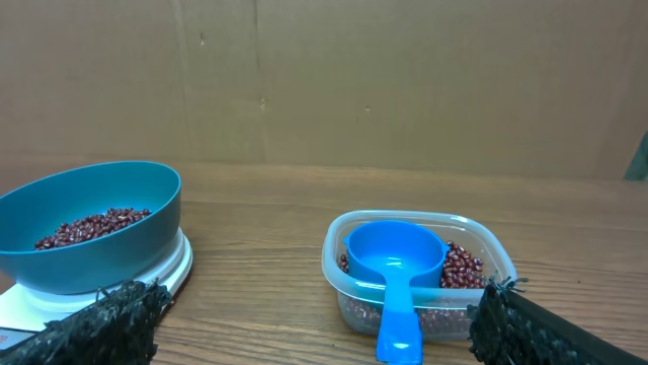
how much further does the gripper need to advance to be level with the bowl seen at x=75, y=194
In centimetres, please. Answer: about 25.8 cm
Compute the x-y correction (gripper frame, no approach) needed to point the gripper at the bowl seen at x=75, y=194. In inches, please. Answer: 11.1 in to the left, 3.8 in down
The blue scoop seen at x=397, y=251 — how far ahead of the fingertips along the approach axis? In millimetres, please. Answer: about 204 mm
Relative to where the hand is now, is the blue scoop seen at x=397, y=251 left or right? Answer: right
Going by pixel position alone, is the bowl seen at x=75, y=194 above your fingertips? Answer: yes
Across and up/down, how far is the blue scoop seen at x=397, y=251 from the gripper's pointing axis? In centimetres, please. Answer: 7.7 cm to the right, 13.4 cm down
